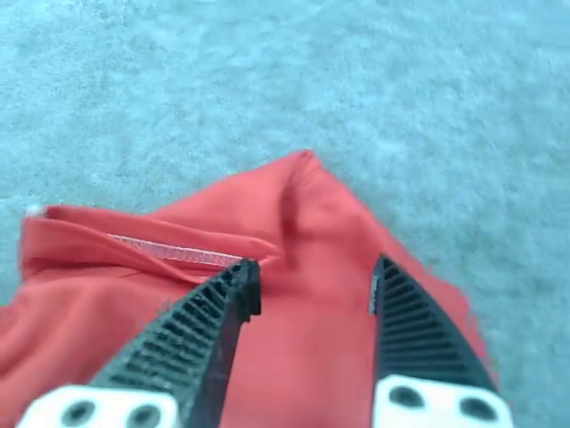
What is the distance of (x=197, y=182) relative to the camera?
19.4 centimetres

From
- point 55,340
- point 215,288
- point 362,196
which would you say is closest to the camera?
point 215,288

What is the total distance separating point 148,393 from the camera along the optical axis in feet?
0.258

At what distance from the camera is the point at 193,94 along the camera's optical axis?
0.203m

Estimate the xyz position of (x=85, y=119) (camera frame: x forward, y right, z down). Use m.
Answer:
(0.205, -0.098, -0.045)

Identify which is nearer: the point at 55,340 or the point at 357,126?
the point at 55,340

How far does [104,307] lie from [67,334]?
0.015 m

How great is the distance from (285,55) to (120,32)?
8.9cm

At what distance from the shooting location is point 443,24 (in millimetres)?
200

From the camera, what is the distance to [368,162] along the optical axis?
0.189 metres

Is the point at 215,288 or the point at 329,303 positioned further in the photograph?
the point at 329,303

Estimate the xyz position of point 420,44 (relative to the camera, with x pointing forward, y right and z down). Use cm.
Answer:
(19.9, 6.9, -8.1)

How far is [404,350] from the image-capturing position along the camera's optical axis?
8.9 centimetres

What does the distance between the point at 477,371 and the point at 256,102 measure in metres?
0.154

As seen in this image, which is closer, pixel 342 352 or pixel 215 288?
pixel 215 288

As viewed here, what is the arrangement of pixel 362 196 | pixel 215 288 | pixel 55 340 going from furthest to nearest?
1. pixel 362 196
2. pixel 55 340
3. pixel 215 288

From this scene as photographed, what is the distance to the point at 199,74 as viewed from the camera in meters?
0.205

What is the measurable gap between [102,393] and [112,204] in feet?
0.430

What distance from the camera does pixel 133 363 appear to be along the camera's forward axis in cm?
8.7

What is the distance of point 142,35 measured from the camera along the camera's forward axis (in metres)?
0.213

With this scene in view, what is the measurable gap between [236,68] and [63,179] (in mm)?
101

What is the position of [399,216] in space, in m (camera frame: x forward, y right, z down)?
(0.183, 0.054, 0.003)

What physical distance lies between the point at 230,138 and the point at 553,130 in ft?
0.490
